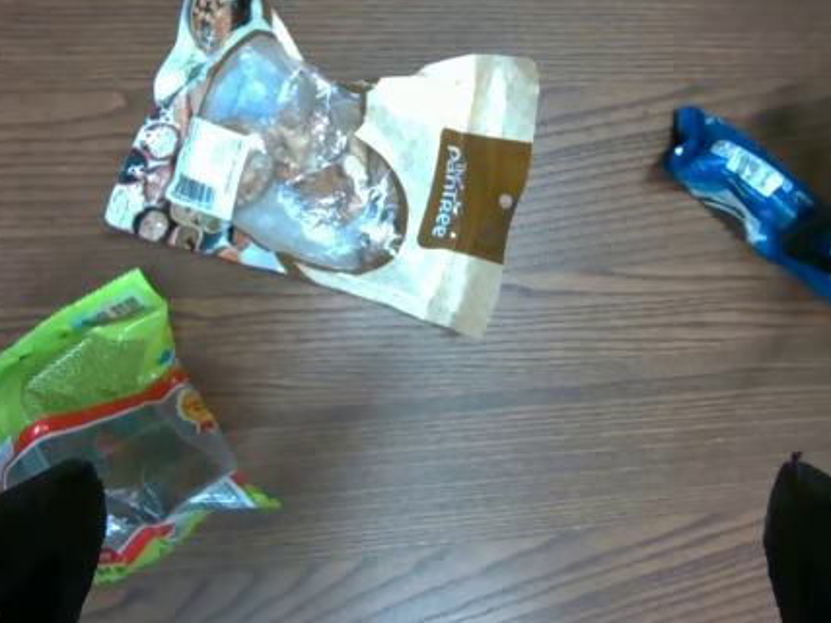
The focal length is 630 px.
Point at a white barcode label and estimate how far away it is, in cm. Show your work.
Pixel: (205, 172)
Edge pixels: (197, 209), (224, 129)
Span in pixels = √((224 - 197)² + (209 - 129)²) = 84 px
Physical span ≈ 4.6 cm
Depth = focal length · physical span / span in pixels = 630 · 4.6 / 84 = 34.5 cm
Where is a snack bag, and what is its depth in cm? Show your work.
Pixel: (343, 185)
Edge pixels: (154, 91), (515, 206)
Span in pixels = √((515 - 154)² + (206 - 91)²) = 379 px
Physical span ≈ 21.3 cm
Depth = focal length · physical span / span in pixels = 630 · 21.3 / 379 = 35.4 cm
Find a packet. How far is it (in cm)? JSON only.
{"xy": [721, 164], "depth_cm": 39.0}
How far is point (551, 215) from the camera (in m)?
0.403
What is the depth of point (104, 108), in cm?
36.5
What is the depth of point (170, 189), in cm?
34.6
